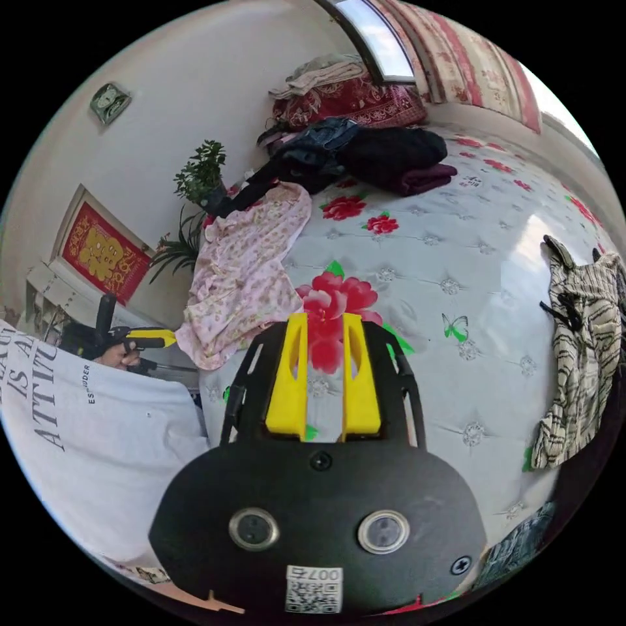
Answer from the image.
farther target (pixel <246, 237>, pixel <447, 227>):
pixel <246, 237>
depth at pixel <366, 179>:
0.442 m
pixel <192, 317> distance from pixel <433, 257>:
0.543 m
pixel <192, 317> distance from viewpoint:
0.394 m
